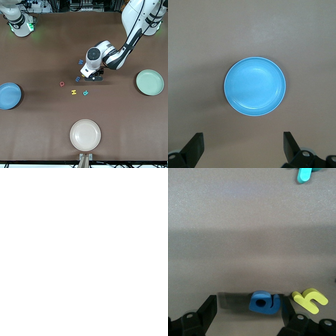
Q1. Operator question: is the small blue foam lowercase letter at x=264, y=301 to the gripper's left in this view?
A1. no

